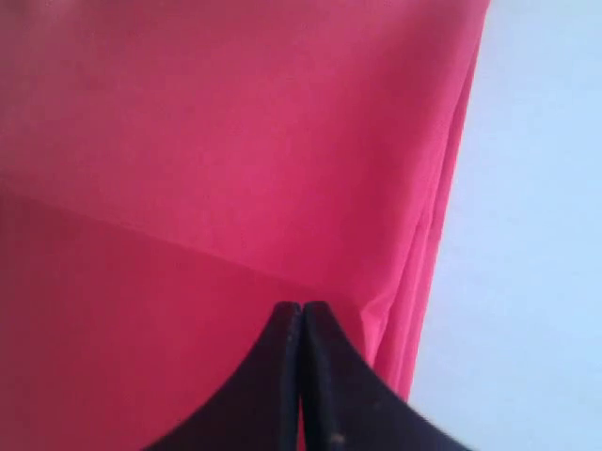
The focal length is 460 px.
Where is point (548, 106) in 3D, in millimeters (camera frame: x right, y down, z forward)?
(102, -41, 191)

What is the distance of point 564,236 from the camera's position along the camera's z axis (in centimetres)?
18.6

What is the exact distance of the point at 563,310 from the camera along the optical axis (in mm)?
183

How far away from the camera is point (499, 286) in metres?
0.187

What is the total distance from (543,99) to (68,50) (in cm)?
21.1

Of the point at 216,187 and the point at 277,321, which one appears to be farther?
the point at 216,187

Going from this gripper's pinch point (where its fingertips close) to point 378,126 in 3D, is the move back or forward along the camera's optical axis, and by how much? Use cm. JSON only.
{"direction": "forward", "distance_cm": 7.0}

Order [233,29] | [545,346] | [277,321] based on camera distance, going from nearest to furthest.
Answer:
[277,321] < [545,346] < [233,29]

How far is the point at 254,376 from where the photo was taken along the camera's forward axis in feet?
0.267

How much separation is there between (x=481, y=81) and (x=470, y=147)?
0.094 ft

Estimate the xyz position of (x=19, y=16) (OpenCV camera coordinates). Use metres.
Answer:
(-0.134, -0.092, 0.224)

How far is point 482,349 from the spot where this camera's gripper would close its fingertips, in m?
0.100

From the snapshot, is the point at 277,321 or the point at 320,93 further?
the point at 320,93

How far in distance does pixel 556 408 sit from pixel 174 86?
20.5 centimetres

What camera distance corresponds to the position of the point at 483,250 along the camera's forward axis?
0.189 metres

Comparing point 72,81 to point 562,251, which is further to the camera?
point 72,81

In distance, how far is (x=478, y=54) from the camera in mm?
192

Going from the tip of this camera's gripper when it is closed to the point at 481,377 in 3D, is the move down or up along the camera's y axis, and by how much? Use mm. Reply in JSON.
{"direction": "down", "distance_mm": 34}

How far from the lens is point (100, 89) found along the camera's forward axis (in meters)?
0.214

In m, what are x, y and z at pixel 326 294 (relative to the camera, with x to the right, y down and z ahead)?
(0.011, 0.035, 0.188)

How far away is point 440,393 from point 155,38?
19.5 cm

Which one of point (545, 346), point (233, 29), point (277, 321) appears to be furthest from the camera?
point (233, 29)

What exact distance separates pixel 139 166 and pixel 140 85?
3.7 centimetres

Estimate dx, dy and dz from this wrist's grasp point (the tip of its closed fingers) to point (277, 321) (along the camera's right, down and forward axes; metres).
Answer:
(-0.006, -0.008, -0.018)

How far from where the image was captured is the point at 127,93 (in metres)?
0.212

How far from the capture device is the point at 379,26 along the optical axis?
7.61 inches

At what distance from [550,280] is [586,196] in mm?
36
